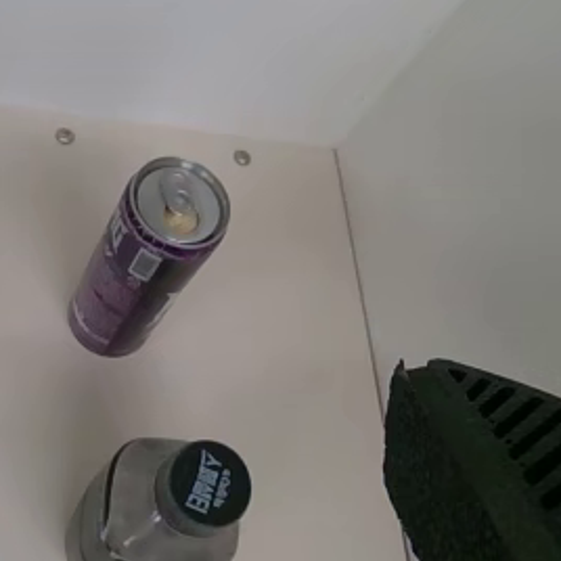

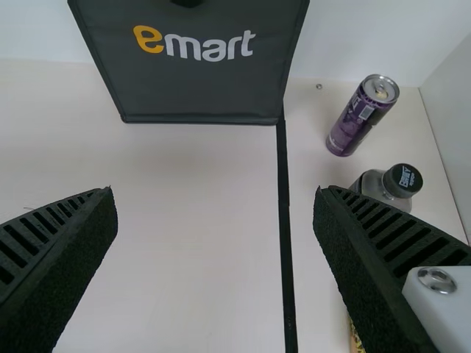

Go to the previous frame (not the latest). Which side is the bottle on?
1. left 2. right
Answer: 1. left
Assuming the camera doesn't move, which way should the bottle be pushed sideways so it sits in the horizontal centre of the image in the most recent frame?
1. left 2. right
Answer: 1. left
